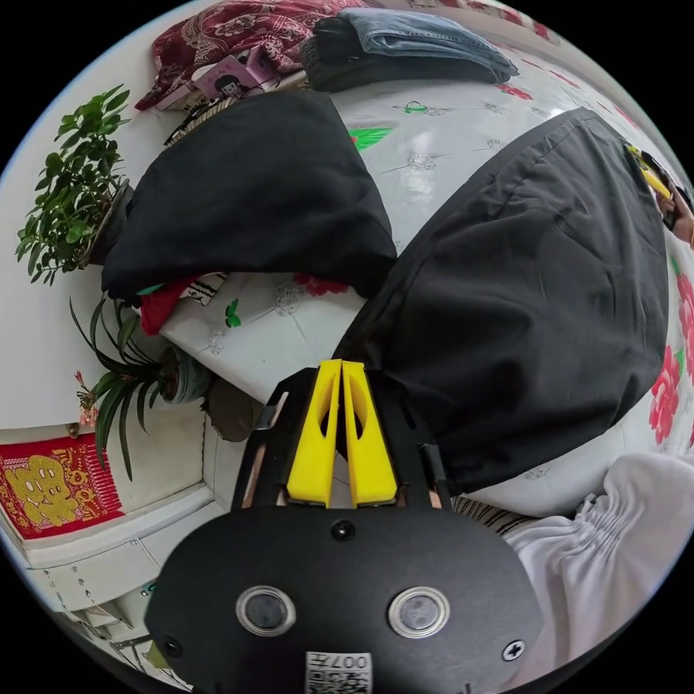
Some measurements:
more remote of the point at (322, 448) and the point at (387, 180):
The point at (387, 180)
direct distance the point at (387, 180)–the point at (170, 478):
1736 mm
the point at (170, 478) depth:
956 mm
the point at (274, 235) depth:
139 mm
